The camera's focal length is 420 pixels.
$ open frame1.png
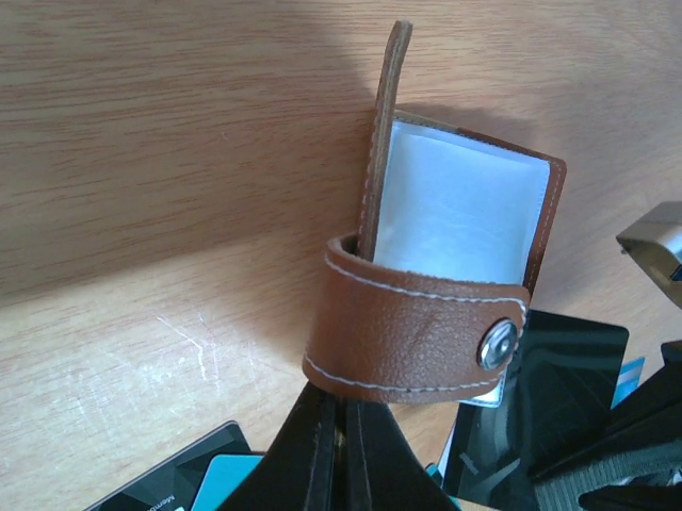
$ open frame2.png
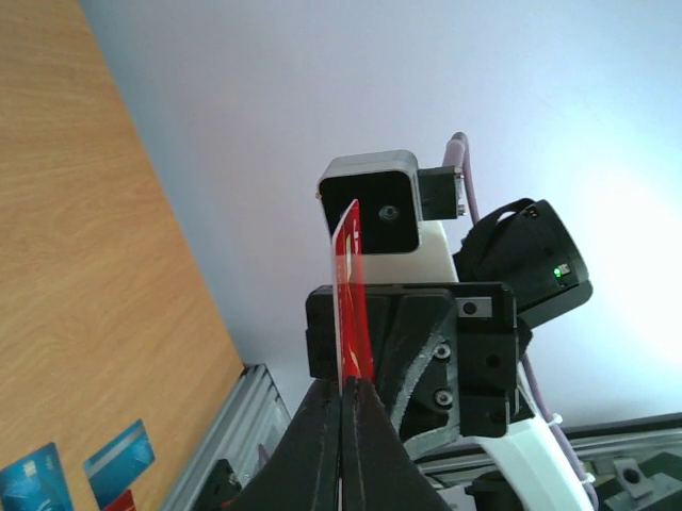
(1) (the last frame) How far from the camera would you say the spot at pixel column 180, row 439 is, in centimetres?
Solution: Around 53.5 cm
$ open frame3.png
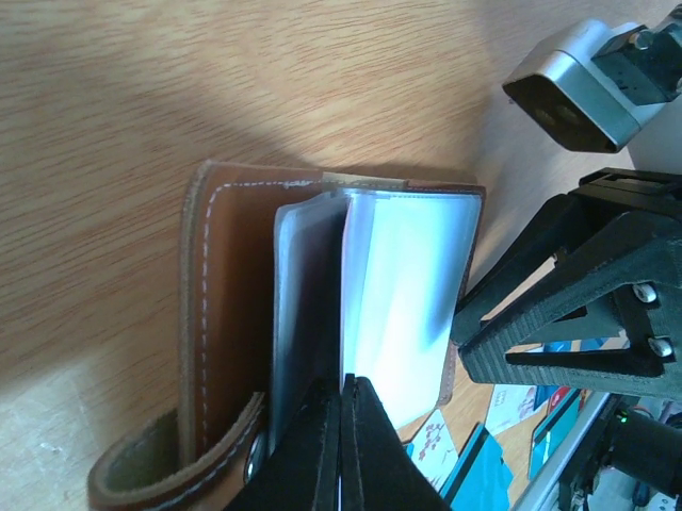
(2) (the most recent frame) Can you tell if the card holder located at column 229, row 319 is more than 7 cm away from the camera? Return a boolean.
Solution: True
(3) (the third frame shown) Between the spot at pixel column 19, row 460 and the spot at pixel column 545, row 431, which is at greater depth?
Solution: The spot at pixel column 545, row 431
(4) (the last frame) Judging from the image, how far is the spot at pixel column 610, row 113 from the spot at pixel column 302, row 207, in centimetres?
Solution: Around 11.7 cm
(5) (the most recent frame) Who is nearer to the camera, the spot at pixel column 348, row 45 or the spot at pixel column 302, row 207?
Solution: The spot at pixel column 302, row 207
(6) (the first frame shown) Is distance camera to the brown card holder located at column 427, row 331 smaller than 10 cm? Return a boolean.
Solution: True
